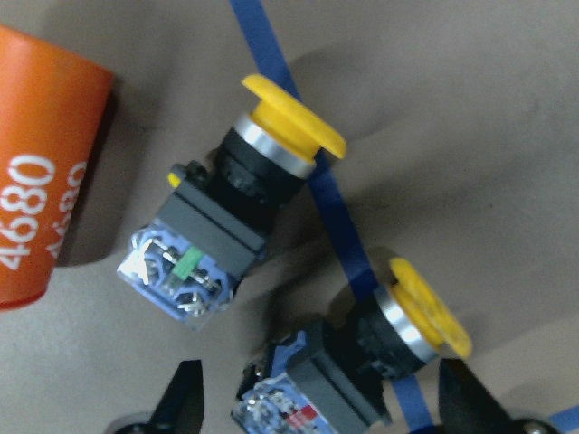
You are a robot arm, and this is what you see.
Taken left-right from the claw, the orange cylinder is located 76 mm left.
